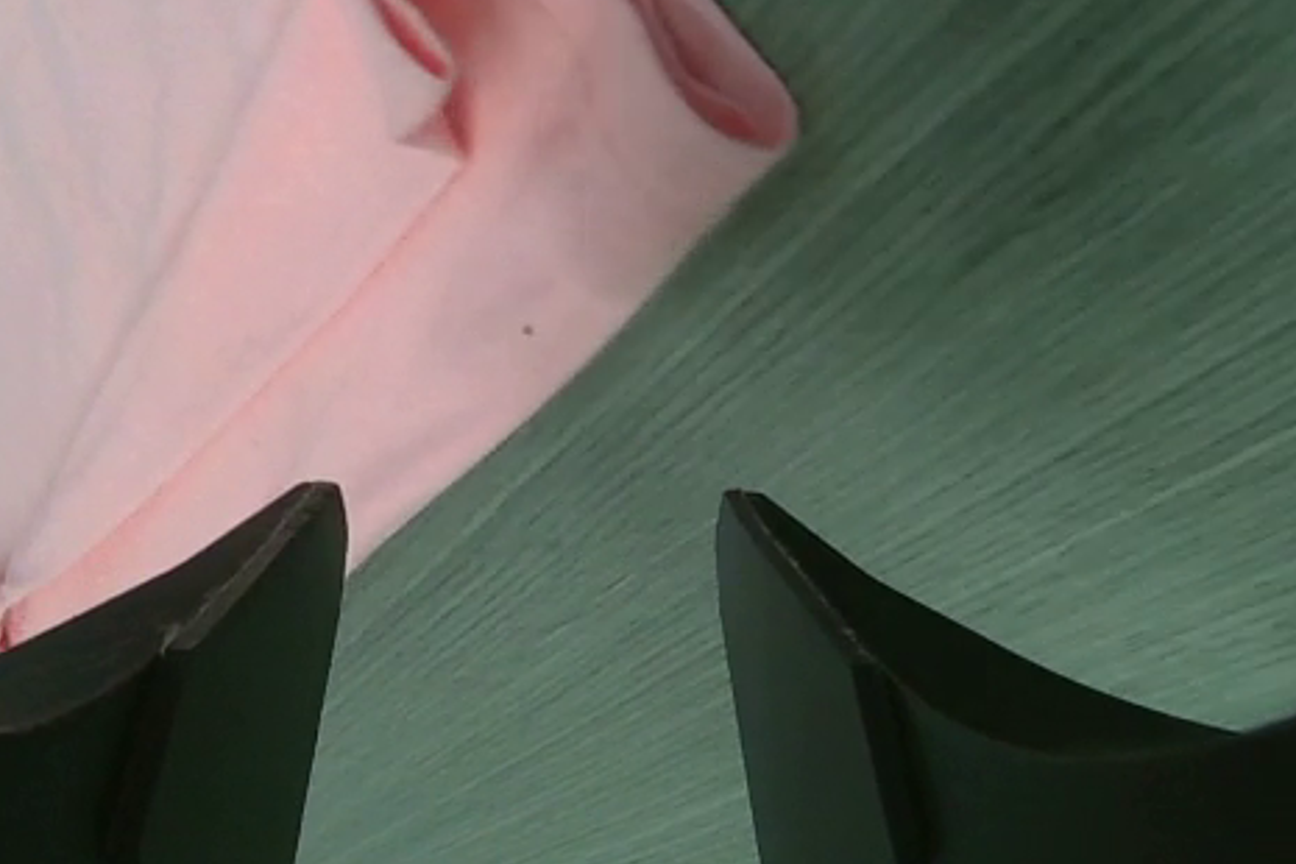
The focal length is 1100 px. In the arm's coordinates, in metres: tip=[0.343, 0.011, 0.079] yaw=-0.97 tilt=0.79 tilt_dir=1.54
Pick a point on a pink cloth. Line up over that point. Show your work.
Pink cloth: pixel (235, 98)
Where the gripper would land: (765, 360)
Error right in the picture: about -0.139 m
Error up in the picture: about 0.030 m
Picture right, in the arm's axes = (cos(yaw), sin(yaw)) = (cos(-0.97), sin(-0.97)) = (0.565, -0.825)
Picture up, in the arm's axes = (-sin(yaw), cos(yaw)) = (0.825, 0.565)
Move = error right * picture right + error up * picture up = -0.139 * (0.565, -0.825) + 0.030 * (0.825, 0.565) = (-0.054, 0.132) m
Goal = tip + move = (0.343, 0.011) + (-0.054, 0.132) = (0.289, 0.143) m
Distance to move = sqrt((-0.054)^2 + 0.132^2) = 0.143 m
Lined up already (within 0.02 m)? 0.143 >= 0.02, so no
